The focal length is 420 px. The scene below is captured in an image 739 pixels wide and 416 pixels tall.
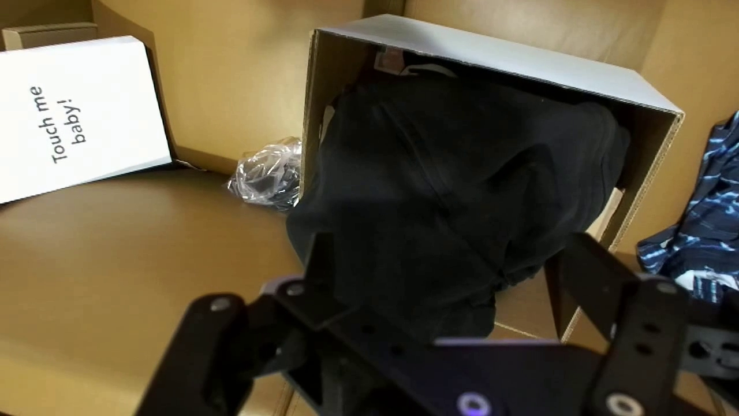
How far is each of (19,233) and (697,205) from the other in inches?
43.34

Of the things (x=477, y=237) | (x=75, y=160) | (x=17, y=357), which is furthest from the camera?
(x=75, y=160)

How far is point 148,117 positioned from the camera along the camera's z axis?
78.0 centimetres

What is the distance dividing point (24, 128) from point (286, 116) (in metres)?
0.410

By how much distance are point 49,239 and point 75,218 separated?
0.170 feet

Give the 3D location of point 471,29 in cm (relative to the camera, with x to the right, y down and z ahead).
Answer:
(15.8, -28.5, 67.3)

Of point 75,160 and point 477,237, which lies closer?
point 477,237

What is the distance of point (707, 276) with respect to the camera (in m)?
0.714

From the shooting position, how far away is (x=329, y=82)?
55.4 cm

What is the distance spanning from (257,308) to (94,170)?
0.803 metres

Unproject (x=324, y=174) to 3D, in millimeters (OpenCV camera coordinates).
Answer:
(-56, -40, 499)

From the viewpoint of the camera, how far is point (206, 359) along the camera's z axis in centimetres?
8.8

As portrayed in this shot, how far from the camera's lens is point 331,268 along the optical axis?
134 millimetres

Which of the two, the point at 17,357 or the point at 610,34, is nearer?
the point at 17,357

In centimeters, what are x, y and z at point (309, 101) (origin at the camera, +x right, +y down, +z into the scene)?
(-7.6, -13.1, 51.9)

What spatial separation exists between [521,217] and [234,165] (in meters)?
0.603

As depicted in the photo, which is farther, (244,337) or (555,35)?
(555,35)

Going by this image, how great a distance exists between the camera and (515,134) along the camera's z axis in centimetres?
41.4

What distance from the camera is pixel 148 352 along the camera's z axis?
0.565 metres

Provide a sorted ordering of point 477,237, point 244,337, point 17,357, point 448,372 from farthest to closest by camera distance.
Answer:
point 17,357, point 477,237, point 244,337, point 448,372

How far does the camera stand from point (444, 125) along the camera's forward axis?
0.435 meters

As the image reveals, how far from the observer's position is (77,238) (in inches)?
26.65

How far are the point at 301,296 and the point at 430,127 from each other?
355 millimetres
